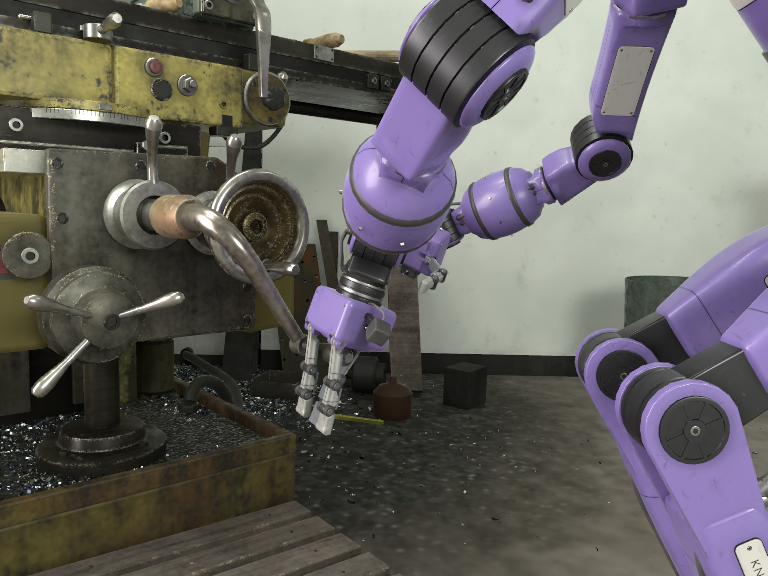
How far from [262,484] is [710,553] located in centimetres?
96.0

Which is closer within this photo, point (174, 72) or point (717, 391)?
point (717, 391)

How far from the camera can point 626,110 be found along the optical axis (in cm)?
109.2

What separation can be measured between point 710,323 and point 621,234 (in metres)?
1.903

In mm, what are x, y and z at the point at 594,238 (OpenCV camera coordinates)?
(833, -196, 2646)

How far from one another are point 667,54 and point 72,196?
2338 millimetres

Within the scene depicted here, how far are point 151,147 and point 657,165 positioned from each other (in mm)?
2182

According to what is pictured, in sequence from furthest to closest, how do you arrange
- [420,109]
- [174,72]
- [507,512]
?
1. [507,512]
2. [174,72]
3. [420,109]

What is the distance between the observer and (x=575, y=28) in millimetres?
2550

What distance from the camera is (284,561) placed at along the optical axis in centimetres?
110.0

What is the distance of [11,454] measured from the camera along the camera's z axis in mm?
1369

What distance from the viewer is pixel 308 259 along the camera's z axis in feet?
8.490

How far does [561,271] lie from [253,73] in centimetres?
165.4

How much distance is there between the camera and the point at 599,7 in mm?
2544

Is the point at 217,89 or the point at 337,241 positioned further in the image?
the point at 337,241

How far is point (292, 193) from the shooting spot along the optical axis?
41.50 inches

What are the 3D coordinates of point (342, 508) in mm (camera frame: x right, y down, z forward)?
(-91, 481, 1458)

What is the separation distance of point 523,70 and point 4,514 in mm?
1052

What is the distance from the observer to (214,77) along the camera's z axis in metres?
1.314

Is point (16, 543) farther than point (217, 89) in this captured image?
No

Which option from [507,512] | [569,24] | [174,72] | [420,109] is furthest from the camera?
[569,24]

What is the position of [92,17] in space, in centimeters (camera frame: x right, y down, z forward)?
(-51.7, -47.9, 118.5)

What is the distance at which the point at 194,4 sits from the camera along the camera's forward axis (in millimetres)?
1288
